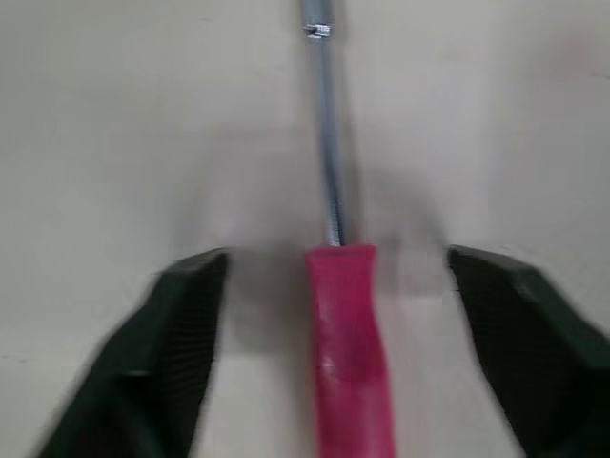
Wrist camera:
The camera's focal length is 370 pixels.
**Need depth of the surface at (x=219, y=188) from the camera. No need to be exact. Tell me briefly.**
About 4 inches.

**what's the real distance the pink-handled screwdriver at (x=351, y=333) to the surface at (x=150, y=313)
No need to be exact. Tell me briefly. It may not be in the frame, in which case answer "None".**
Estimated: 2 inches.

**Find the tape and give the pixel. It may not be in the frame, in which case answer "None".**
None

